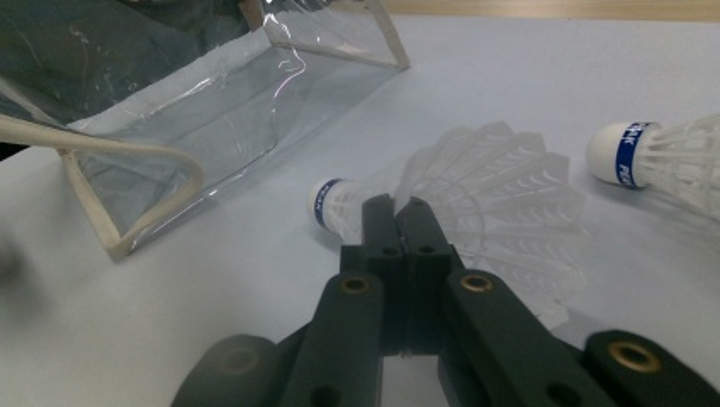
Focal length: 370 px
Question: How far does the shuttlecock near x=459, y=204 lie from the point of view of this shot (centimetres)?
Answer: I'd say 14.3cm.

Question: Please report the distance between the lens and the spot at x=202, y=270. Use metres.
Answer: 0.189m.

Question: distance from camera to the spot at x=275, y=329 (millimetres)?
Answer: It's 151mm away.

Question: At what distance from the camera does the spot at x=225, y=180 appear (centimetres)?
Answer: About 24.3cm.

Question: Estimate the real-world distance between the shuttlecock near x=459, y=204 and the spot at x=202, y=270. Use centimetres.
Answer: Best guess: 13.2cm.

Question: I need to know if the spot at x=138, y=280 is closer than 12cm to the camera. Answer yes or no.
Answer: No

